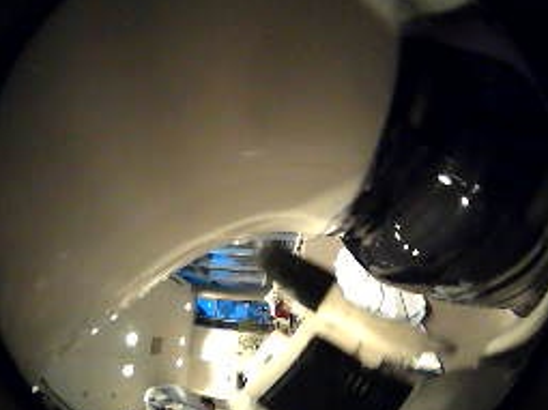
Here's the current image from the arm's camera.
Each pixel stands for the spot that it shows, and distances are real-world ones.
**Question:** What's the straight distance from the spot at (198, 293) over to the spot at (312, 247)?
**Answer:** 7.0 metres or so.

**Question:** Camera distance of the spot at (213, 338)?
**Answer:** It's 5.0 metres away.

**Question:** At what distance from the camera does the spot at (312, 247) appear?
**Answer:** It's 0.8 metres away.

**Question:** How much distance separates the camera from the spot at (198, 293)?
**Answer:** The depth is 5.8 metres.

